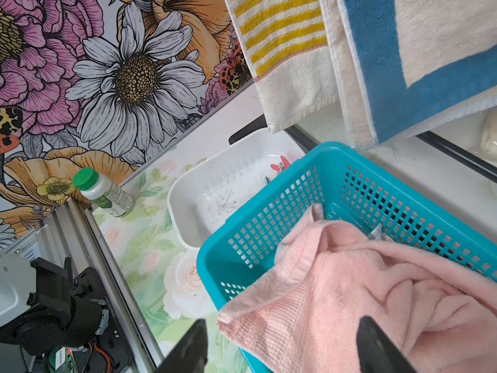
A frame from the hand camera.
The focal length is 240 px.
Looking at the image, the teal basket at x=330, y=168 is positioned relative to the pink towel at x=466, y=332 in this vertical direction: up.
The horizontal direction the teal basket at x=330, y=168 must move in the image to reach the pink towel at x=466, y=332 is right.
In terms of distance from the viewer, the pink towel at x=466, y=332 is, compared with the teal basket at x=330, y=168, closer.
